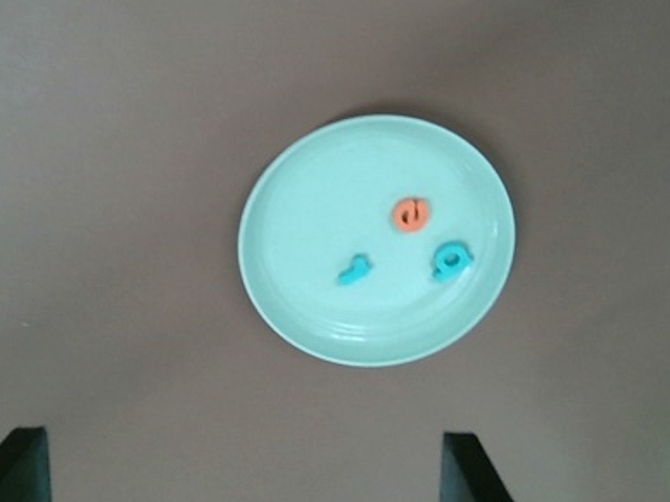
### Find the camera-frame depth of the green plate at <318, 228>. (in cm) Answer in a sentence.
The green plate at <318, 228> appears at a camera distance of 49.2 cm.

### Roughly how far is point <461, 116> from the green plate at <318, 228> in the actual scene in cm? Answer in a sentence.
The distance of point <461, 116> from the green plate at <318, 228> is about 12.9 cm.

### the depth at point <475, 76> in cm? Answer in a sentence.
The depth of point <475, 76> is 45.4 cm.

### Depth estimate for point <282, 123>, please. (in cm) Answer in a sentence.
The range from the camera to point <282, 123> is 46.1 cm.

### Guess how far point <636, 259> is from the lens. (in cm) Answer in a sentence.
The camera sees point <636, 259> at a depth of 52.4 cm.

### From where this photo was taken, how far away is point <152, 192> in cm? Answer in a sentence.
In camera coordinates, point <152, 192> has a depth of 47.9 cm.

